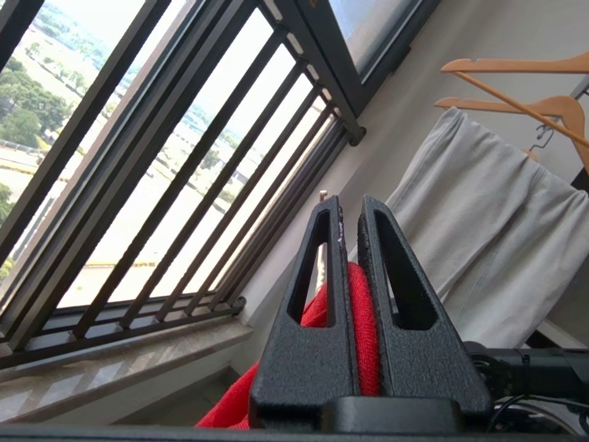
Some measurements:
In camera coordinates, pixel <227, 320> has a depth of 144.5 cm.
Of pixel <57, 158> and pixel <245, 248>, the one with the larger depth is pixel <245, 248>.
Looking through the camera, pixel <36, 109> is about 52.6 cm away.
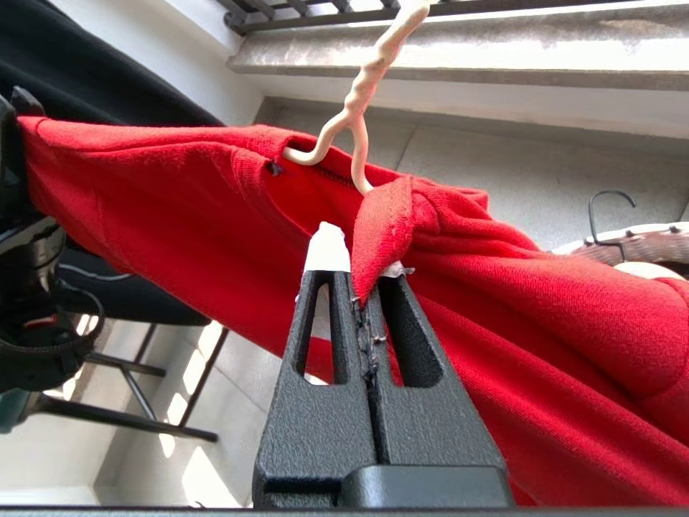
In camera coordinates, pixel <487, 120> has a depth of 98.3 cm.
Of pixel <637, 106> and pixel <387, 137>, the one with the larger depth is pixel <387, 137>.
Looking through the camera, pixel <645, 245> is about 52.3 cm away.
